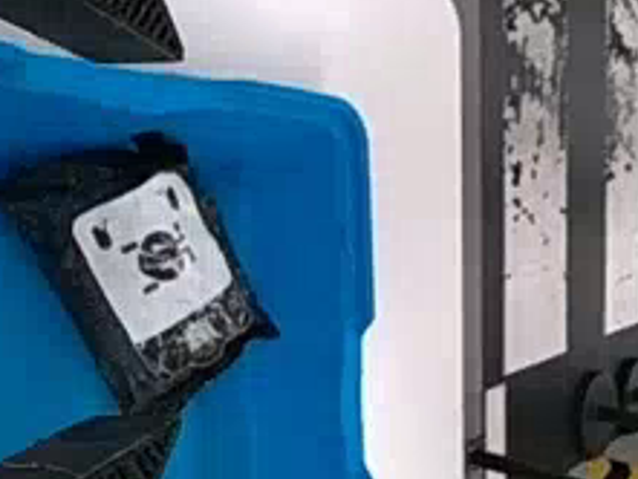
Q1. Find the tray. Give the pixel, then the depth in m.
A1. (x=301, y=212), 0.338 m

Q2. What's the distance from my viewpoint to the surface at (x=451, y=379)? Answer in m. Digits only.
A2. 0.501

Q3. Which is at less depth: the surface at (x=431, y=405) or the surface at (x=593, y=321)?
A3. surface at (x=431, y=405)

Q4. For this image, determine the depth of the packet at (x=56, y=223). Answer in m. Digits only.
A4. 0.272

